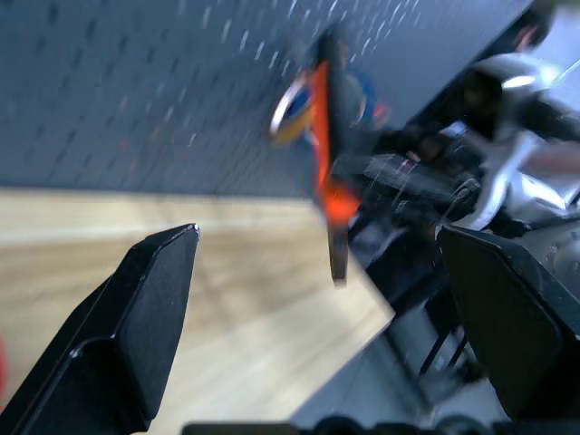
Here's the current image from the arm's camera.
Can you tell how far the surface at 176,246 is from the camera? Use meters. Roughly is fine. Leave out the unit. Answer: 0.09
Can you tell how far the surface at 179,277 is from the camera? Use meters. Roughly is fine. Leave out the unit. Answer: 0.09
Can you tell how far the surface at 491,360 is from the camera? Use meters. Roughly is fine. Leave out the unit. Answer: 0.08
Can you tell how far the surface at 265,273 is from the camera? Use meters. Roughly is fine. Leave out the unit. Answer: 0.47
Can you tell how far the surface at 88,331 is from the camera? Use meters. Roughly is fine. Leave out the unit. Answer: 0.06
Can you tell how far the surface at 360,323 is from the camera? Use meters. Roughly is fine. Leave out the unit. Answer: 0.54
